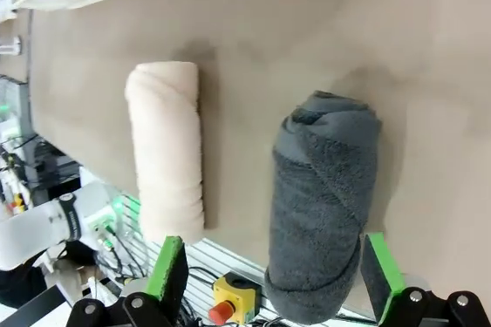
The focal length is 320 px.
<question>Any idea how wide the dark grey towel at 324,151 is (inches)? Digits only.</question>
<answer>2.9</answer>
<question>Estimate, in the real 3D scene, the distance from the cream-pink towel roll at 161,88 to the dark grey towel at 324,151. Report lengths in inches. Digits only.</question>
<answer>7.3</answer>
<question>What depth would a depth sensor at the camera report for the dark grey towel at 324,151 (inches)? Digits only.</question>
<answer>7.9</answer>
